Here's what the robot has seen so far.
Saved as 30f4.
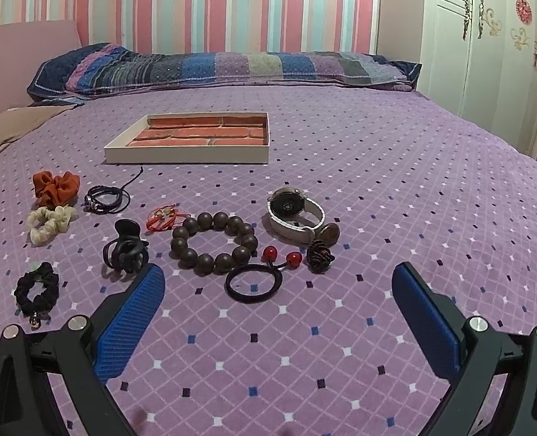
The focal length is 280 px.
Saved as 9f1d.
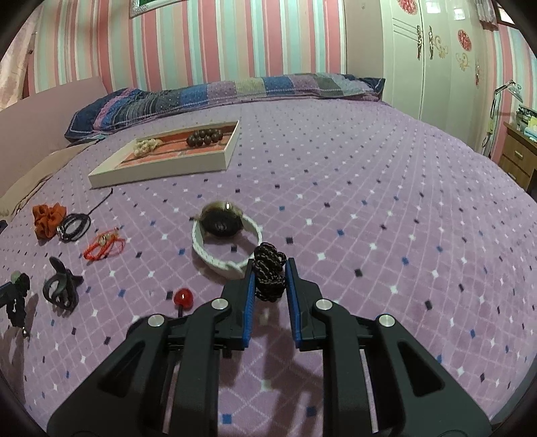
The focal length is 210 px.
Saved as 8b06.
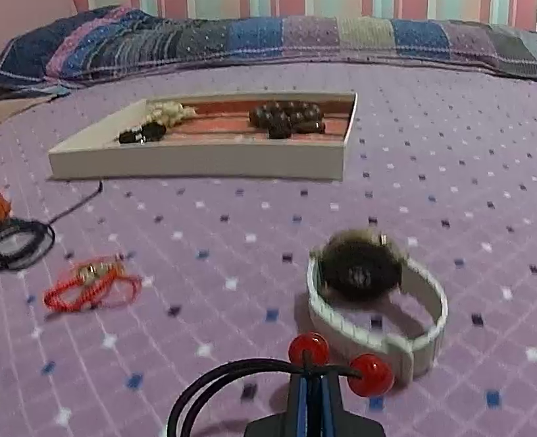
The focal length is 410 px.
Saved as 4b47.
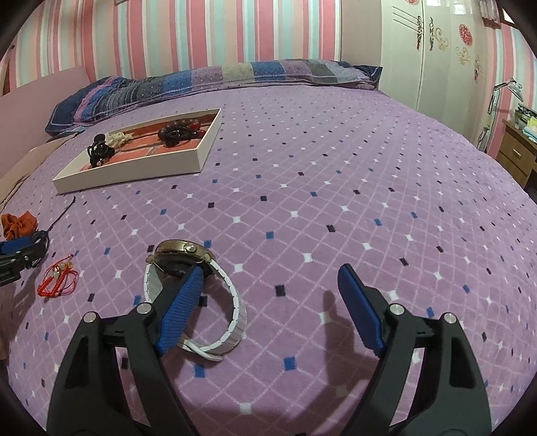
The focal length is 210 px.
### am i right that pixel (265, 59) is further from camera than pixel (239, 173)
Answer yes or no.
Yes

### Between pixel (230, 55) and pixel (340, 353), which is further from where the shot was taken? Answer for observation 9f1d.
Pixel (230, 55)

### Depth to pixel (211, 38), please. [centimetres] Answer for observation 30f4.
158.4 cm

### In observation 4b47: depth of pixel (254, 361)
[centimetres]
9.8 cm

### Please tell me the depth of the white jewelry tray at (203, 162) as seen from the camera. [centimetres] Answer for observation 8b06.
38.2 cm

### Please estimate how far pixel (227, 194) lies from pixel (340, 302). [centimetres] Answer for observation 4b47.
15.5 cm

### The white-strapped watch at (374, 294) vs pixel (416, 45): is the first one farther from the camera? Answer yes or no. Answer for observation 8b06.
No

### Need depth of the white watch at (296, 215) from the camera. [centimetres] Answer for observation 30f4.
36.6 cm

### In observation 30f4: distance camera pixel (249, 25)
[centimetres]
155.5 cm

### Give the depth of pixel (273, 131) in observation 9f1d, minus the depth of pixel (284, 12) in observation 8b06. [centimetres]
-116.6 cm

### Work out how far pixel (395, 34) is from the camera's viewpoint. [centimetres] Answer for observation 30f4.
139.1 cm

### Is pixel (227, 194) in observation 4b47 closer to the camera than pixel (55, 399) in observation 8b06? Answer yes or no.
No

